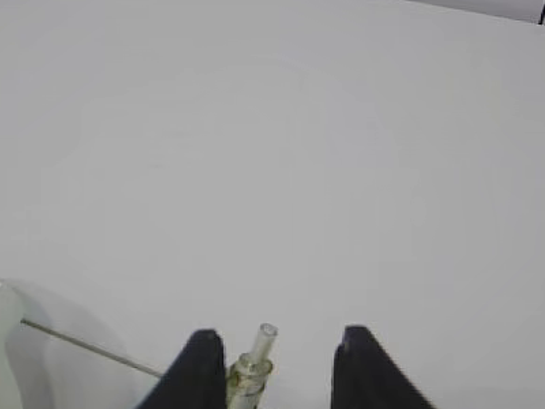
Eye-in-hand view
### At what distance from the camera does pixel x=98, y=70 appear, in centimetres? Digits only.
62.9

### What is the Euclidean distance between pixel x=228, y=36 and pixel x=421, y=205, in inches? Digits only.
12.4

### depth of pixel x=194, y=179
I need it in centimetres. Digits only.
49.9

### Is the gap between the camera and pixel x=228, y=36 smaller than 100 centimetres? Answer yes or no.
Yes

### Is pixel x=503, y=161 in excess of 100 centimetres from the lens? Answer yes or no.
No

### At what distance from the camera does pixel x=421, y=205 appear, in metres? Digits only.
0.478

